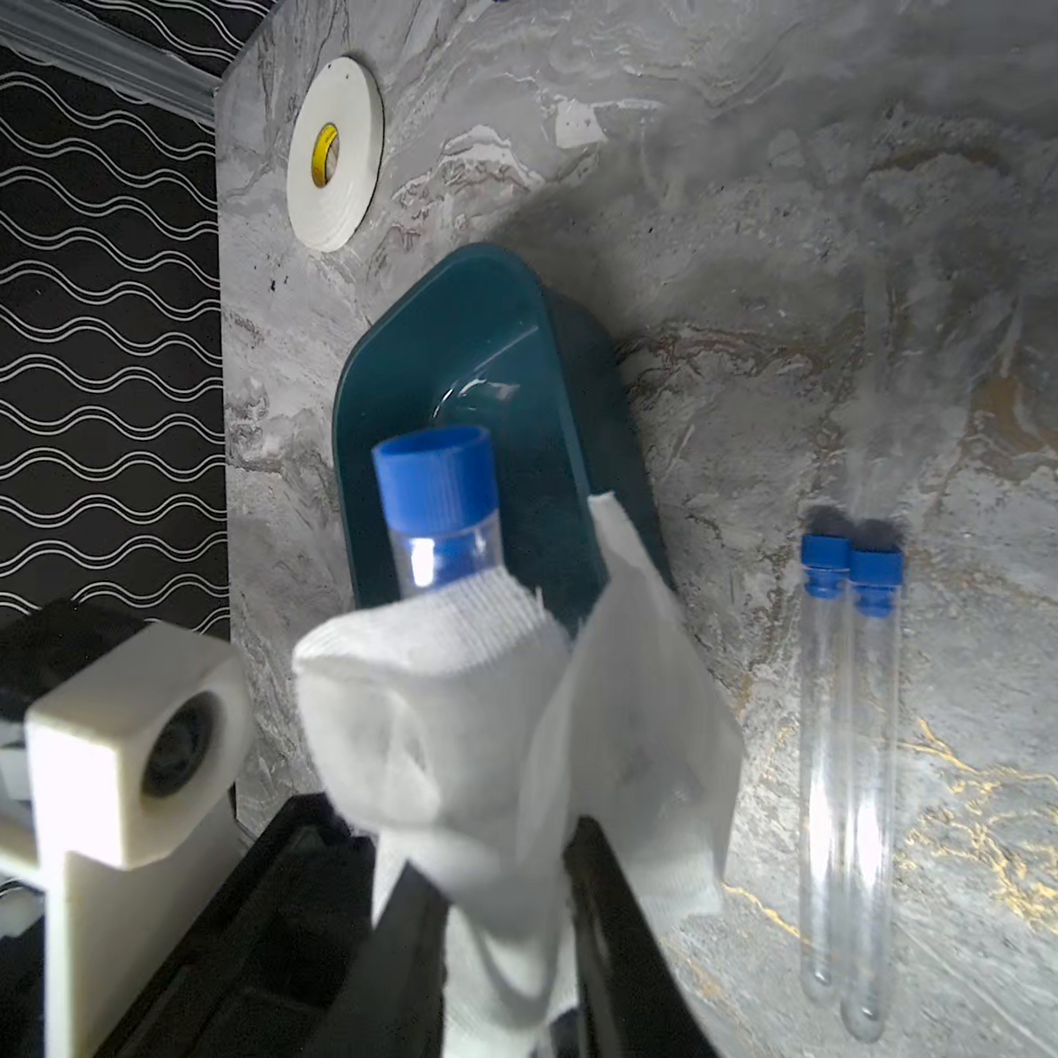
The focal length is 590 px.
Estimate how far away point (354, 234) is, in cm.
43.3
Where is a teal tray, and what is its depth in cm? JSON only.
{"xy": [483, 350], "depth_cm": 32.2}
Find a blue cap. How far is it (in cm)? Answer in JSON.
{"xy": [435, 468], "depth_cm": 10.0}
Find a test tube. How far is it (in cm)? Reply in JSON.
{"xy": [823, 622], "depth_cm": 21.5}
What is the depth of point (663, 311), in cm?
25.9
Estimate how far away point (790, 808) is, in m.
0.229
